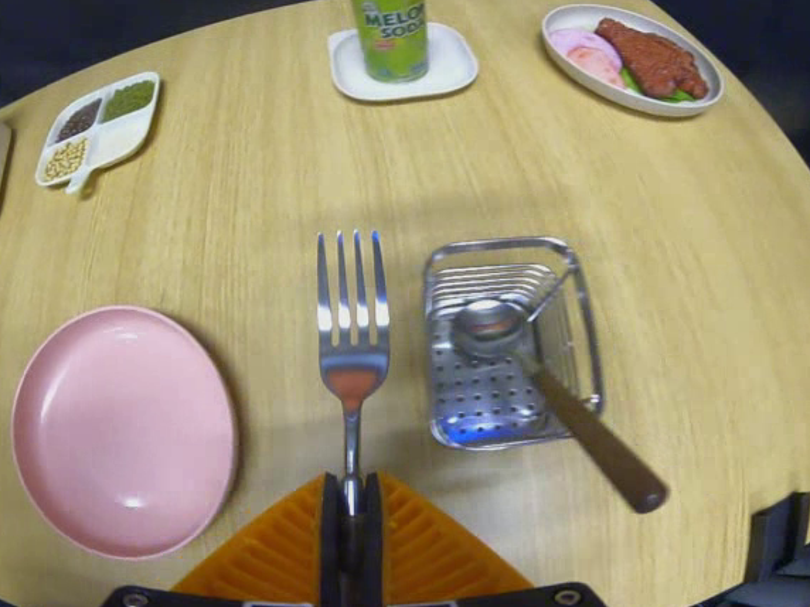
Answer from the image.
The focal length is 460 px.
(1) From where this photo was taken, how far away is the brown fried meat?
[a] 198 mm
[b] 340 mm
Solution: b
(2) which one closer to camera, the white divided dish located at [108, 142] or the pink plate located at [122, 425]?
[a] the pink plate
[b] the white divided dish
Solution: a
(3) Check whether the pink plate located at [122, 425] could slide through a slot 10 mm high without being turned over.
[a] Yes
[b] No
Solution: b
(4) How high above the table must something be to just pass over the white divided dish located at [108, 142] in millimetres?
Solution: 18 mm
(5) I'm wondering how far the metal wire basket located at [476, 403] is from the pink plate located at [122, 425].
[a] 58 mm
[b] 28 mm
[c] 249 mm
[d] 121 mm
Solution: c
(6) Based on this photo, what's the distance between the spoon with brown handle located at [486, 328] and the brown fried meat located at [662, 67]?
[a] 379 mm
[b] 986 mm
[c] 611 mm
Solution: a
